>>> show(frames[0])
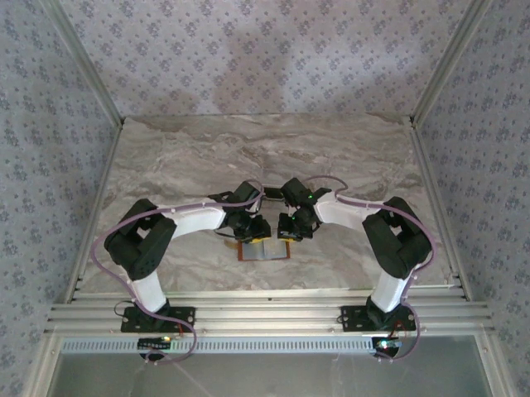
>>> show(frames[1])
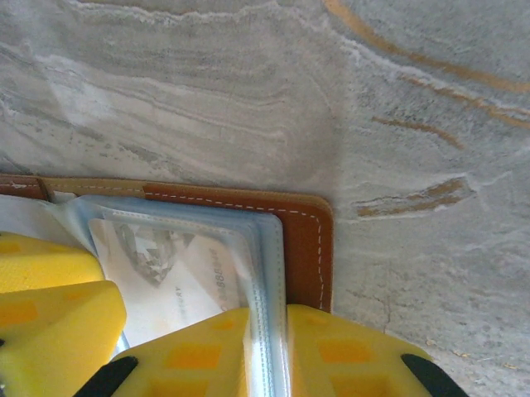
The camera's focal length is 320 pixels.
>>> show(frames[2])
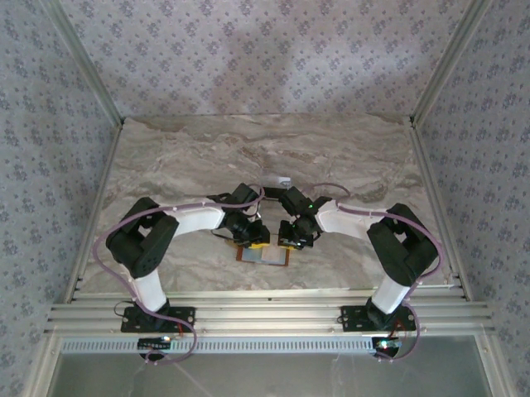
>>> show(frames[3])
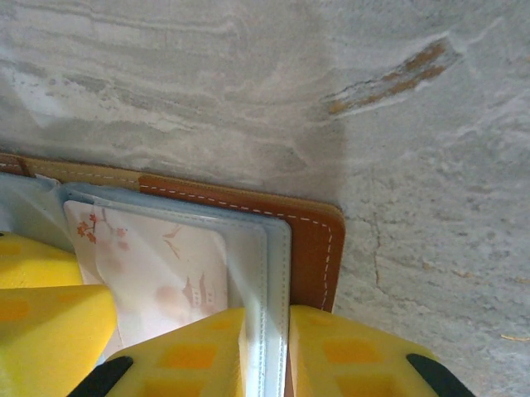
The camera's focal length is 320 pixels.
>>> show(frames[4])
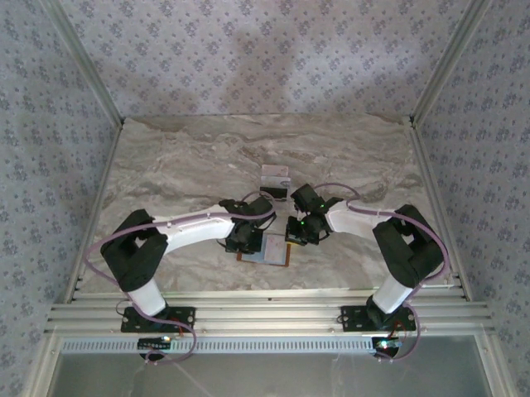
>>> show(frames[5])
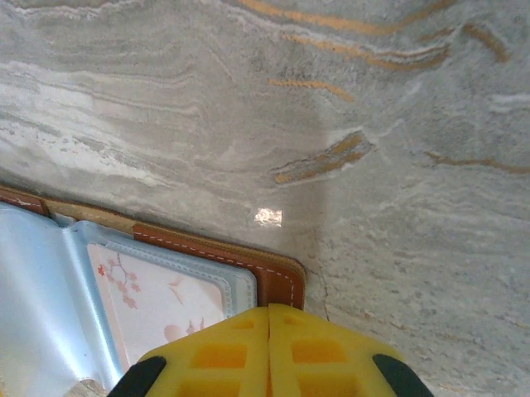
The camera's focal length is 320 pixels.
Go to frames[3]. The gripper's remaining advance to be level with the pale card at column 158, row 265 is 7 mm.
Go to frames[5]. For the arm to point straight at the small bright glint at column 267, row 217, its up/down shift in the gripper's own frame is 32 mm up.
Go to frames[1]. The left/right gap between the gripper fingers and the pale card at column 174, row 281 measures 29 mm to the left.
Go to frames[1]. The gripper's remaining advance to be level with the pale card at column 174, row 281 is 10 mm.
